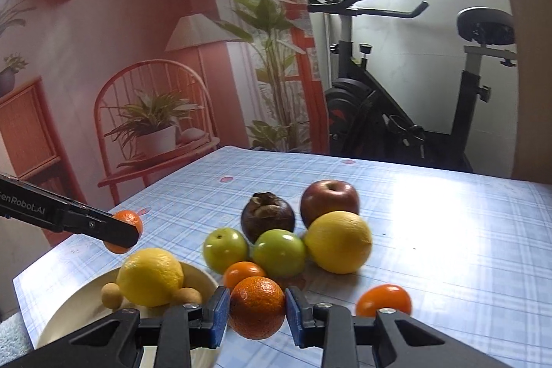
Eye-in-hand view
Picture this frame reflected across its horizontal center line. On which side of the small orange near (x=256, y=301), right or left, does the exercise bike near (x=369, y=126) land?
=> right
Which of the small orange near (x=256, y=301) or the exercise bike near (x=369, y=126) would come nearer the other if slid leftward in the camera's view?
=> the exercise bike
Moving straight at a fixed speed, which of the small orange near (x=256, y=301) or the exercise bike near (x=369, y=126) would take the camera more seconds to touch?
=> the exercise bike
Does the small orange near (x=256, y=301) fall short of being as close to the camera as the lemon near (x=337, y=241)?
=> no
